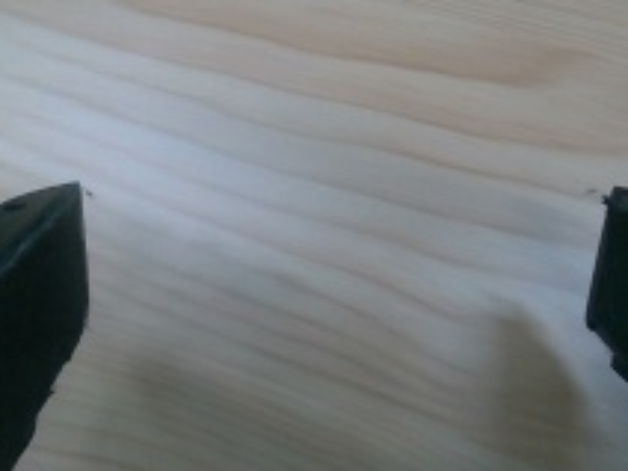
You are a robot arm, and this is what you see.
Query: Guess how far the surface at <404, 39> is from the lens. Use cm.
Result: About 14.2 centimetres.
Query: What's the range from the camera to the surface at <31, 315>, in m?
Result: Maybe 0.077 metres.
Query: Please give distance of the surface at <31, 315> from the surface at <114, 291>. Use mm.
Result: Straight line: 41 millimetres.
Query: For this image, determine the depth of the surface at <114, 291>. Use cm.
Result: The depth is 11.7 centimetres.
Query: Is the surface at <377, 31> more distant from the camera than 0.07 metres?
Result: yes
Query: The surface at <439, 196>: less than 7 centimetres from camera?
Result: no
